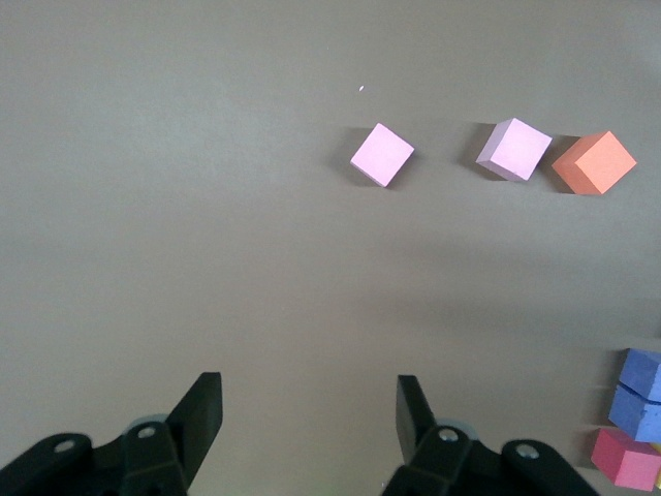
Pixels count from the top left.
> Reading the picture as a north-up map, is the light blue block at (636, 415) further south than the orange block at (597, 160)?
Yes
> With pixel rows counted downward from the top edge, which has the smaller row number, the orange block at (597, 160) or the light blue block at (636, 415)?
The orange block
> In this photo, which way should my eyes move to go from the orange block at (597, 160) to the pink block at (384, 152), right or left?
Left
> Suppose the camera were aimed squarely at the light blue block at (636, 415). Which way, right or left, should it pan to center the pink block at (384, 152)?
Left
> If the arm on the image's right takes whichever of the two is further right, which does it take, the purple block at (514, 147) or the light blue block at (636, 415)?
The light blue block
